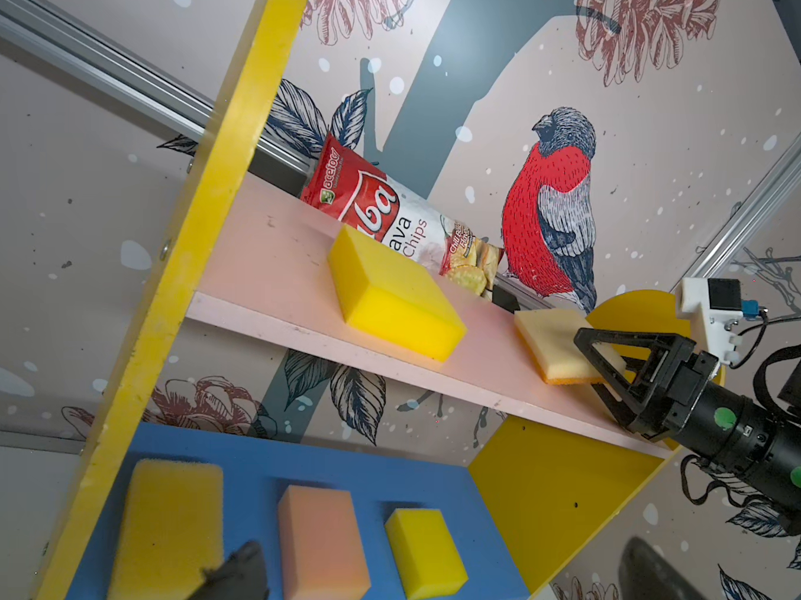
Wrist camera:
From the camera's view, does putting your hand on the right side of the coarse yellow sponge at (x=173, y=505) and pushing move the coarse yellow sponge at (x=173, y=505) toward the small yellow block at (x=433, y=574)? Answer: no
If the coarse yellow sponge at (x=173, y=505) tows the small yellow block at (x=433, y=574) behind it, which way is the pair heading in the image, right or left? Answer: left
